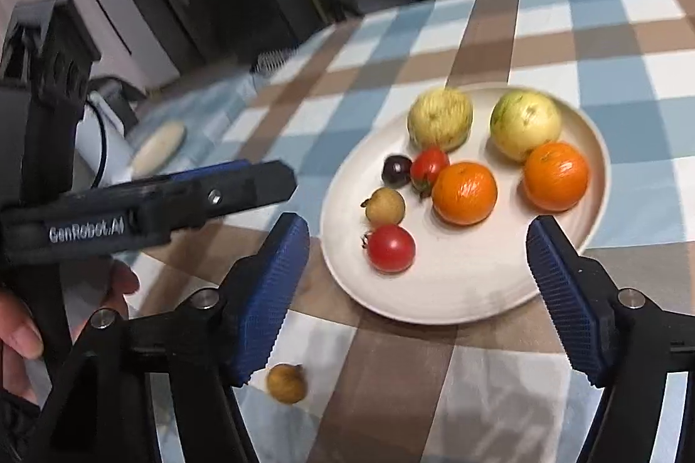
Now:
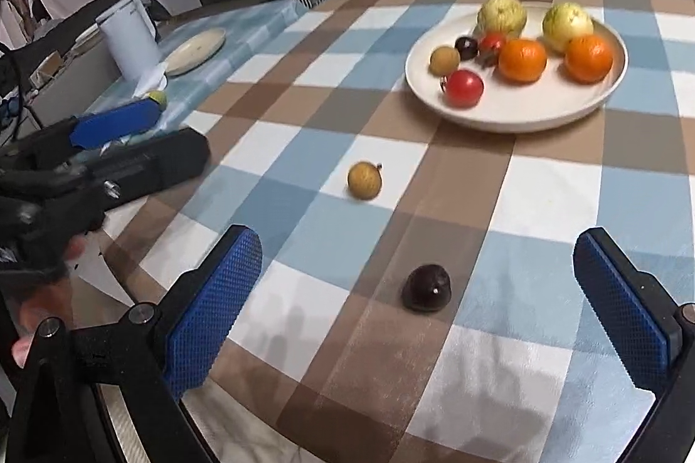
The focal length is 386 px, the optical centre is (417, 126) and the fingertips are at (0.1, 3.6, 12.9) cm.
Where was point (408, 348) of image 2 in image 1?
out of view
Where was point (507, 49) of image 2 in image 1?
[440, 186]
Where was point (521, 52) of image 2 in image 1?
[458, 193]
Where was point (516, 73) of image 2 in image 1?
[456, 218]
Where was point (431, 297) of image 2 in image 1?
out of view
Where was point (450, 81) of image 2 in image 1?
[371, 242]
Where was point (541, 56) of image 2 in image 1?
[488, 187]
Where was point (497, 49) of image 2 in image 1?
[431, 177]
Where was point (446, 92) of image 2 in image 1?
[367, 256]
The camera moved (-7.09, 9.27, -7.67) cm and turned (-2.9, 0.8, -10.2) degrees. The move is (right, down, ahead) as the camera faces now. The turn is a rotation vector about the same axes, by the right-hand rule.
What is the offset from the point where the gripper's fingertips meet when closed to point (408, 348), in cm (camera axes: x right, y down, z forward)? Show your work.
In image 1: out of view, so can't triangulate
Depth ≈ 18.0 cm
Right of the camera ≈ -0.5 cm
Down from the camera ≈ 11.7 cm
From the fingertips = (right, down, depth) - fingertips = (-0.5, 11.7, 18.0) - (0.1, 3.6, 12.9) = (-0.6, 8.1, 5.1) cm
Between the fingers? no
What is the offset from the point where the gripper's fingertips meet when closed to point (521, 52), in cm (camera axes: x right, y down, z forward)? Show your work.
In image 1: (458, 193)
Lens distortion: small
With the camera's turn undone = (458, 193) rotated by (2.9, -0.8, 10.2) degrees = (442, 179)
Shift in y = 179 - 52 = 127 px
Pixels from centre = 179 - 126 = 53 px
Depth = (focal length × move down - pixels from centre × move ahead) / shift = (386 × 9.27 - 53 × (-7.67)) / 127 = (3578.22 - (-406.51)) / 127 = 3984.73 / 127 = 31.4 cm
Right of the camera ≈ 8.8 cm
Down from the camera ≈ -6.3 cm
From the fingertips = (right, down, depth) - fingertips = (8.8, -6.3, 31.4) - (0.1, 3.6, 12.9) = (8.7, -9.9, 18.5) cm
Between the fingers? no
